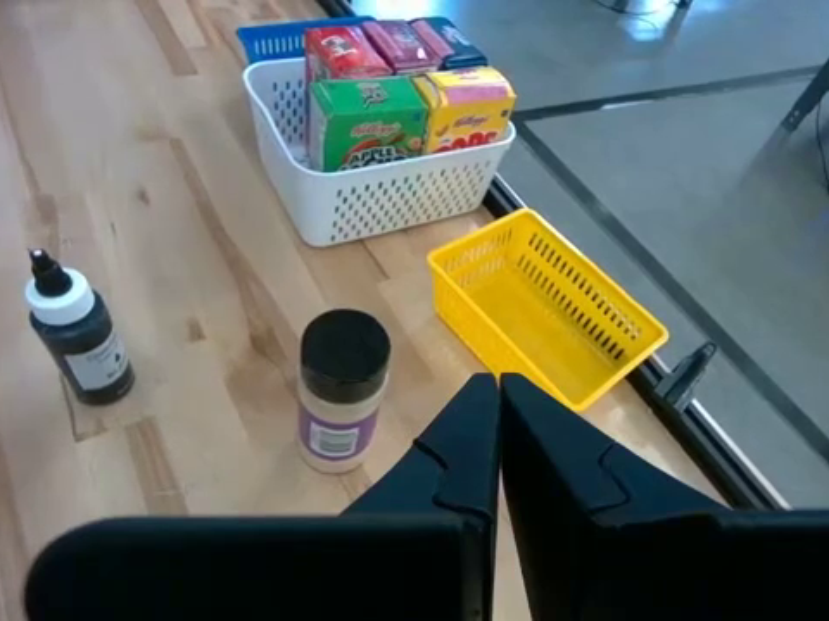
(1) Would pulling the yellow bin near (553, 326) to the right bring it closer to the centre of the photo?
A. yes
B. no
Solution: B. no
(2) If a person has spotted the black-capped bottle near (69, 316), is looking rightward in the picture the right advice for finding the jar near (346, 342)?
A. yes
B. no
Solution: A. yes
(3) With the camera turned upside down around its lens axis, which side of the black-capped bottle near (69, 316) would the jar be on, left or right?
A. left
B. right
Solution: A. left
